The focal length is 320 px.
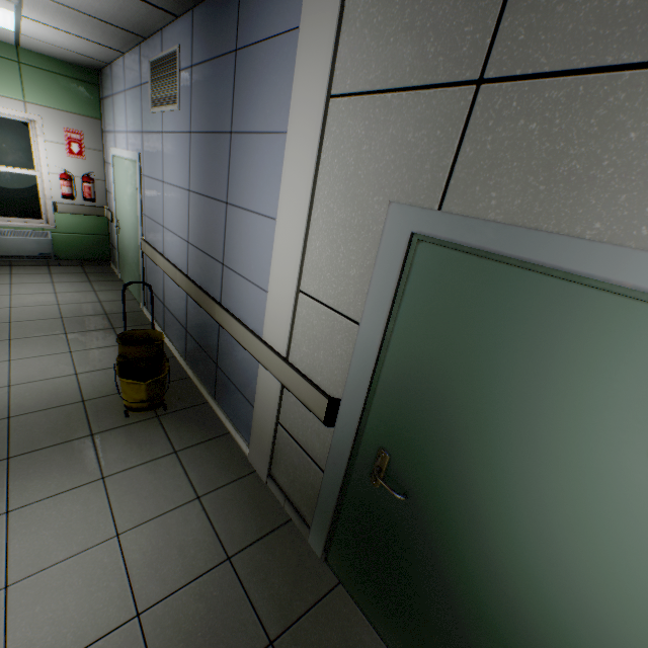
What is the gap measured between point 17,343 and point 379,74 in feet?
14.8

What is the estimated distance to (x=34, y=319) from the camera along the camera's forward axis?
13.7 feet

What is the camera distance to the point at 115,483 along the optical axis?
7.64ft

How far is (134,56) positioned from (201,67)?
7.07ft

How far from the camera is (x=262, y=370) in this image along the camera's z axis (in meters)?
2.37

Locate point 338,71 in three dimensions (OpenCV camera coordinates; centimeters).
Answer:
(7, -119, 153)

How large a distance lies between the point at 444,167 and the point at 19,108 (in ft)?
22.9

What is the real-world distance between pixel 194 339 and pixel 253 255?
1.57 meters

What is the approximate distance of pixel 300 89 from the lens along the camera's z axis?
1.70 meters

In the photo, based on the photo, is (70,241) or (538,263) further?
(70,241)

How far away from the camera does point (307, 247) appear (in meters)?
1.86

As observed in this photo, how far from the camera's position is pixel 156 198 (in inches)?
152

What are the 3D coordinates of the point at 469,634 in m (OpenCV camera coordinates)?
(0.60, 1.29, 1.35)

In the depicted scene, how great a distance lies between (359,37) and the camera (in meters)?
1.42

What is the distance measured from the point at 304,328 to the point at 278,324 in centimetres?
23

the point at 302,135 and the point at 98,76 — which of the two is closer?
the point at 302,135

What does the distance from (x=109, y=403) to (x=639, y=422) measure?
11.9ft

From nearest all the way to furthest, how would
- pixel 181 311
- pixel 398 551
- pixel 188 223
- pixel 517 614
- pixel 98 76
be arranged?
pixel 517 614 < pixel 398 551 < pixel 188 223 < pixel 181 311 < pixel 98 76

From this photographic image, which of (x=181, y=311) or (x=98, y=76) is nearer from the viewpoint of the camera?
(x=181, y=311)

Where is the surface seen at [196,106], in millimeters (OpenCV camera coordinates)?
(-1070, -1829, 2729)

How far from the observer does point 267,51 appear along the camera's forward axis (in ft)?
6.28

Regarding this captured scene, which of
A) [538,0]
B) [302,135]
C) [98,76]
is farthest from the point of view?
[98,76]

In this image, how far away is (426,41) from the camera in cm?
120
